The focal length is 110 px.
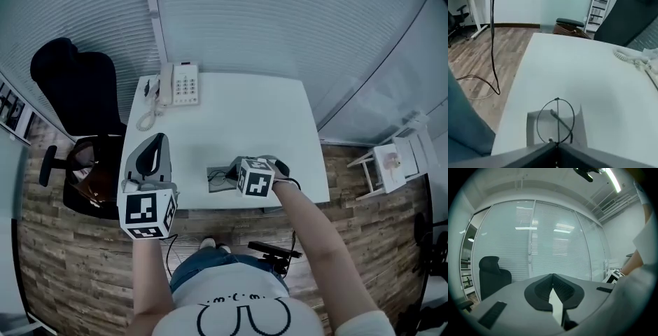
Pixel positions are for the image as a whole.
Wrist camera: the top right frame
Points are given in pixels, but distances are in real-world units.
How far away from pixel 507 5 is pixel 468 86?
5.483ft

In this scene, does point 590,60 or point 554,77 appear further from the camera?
point 590,60

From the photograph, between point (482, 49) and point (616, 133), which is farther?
point (482, 49)

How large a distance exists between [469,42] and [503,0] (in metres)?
1.003

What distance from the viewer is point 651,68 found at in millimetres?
261

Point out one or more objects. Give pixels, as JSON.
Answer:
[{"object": "case", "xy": [537, 127]}, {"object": "glasses", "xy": [556, 121]}]

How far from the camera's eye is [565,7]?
1.824 metres

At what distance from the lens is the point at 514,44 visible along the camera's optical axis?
170.9cm

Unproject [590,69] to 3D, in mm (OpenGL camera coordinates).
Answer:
(96, 37, -271)

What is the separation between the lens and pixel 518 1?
1.796m

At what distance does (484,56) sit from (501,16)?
106.1 centimetres

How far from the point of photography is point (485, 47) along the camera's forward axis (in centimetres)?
164.7

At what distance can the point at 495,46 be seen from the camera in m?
1.683

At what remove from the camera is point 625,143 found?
153 millimetres

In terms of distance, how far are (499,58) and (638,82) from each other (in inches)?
63.81

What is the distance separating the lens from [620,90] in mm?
231

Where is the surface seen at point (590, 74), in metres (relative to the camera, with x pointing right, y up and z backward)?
(0.092, 0.025, -0.261)

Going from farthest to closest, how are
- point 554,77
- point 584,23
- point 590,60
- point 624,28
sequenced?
point 584,23
point 624,28
point 590,60
point 554,77
